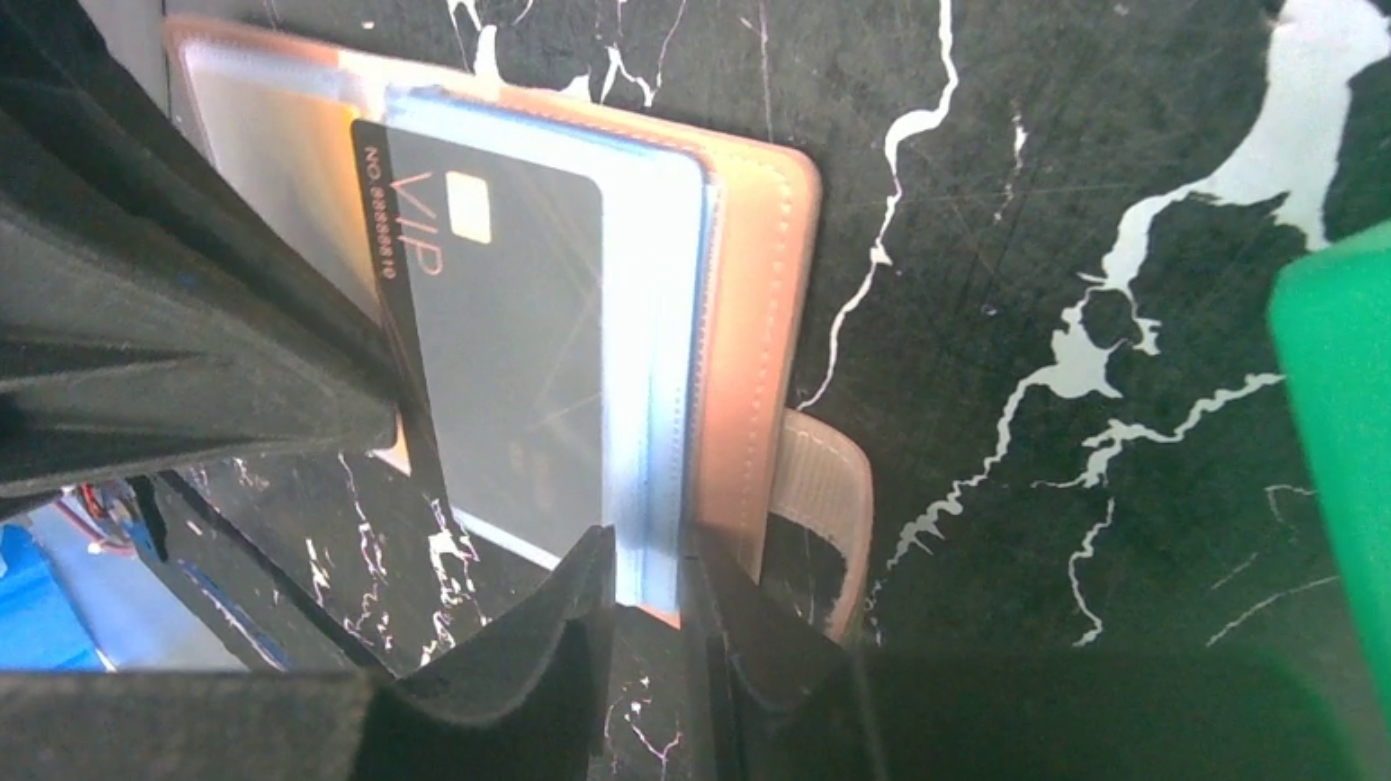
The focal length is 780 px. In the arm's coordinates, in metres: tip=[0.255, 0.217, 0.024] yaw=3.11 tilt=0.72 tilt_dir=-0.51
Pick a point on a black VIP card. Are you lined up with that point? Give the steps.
Black VIP card: at (483, 220)
Spot straight below the gripper: (656, 531)
Offset right in the picture ≈ -0.037 m
Offset up in the picture ≈ 0.054 m
Picture right, in the arm's axes = (cos(yaw), sin(yaw)) = (cos(3.11), sin(3.11)) = (-1.000, 0.032)
Picture up, in the arm's axes = (-sin(yaw), cos(yaw)) = (-0.032, -1.000)
Move = offset right · picture right + offset up · picture up = -0.037 · (-1.000, 0.032) + 0.054 · (-0.032, -1.000) = (0.035, -0.055) m
New position = tip + move = (0.255, 0.217) + (0.035, -0.055) = (0.290, 0.162) m
Distance to move = √(0.035² + (-0.055)²) = 0.065 m
Lined up (within 0.02 m)? 0.065 ≥ 0.02, so no
